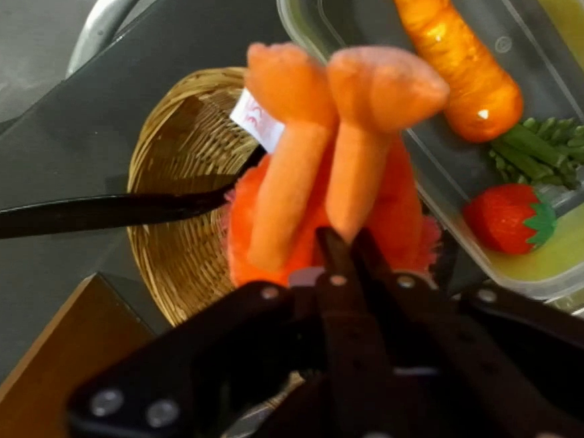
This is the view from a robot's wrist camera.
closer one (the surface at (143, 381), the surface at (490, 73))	the surface at (143, 381)
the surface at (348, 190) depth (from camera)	154 mm
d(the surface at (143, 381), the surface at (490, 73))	243 mm
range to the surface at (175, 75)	309 mm
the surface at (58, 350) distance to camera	309 mm
